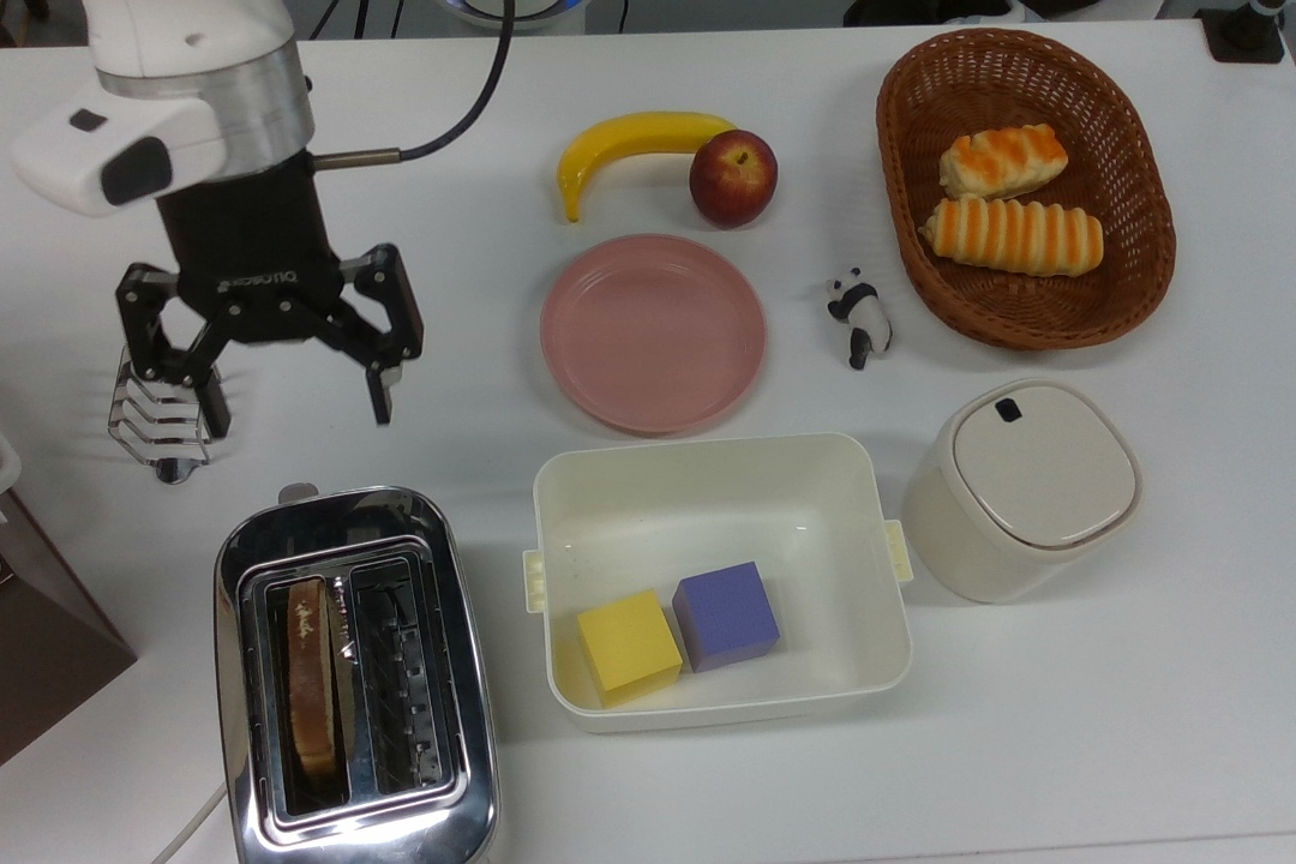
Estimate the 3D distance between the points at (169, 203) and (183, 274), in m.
0.053
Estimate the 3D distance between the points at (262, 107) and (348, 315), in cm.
13.4
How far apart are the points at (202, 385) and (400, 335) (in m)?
0.115
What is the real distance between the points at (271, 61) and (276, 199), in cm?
6.4
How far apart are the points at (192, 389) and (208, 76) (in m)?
0.191
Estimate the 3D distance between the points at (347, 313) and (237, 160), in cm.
12.1
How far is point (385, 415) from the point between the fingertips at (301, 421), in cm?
4.9
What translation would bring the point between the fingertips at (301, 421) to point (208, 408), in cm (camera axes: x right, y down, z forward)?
-4.5, -0.7, -2.3
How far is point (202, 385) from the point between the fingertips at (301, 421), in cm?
5.8
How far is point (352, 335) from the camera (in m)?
0.566
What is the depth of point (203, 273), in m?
0.513
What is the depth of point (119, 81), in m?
0.452
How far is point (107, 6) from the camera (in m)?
0.436
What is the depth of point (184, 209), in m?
0.493
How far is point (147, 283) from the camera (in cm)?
54.7
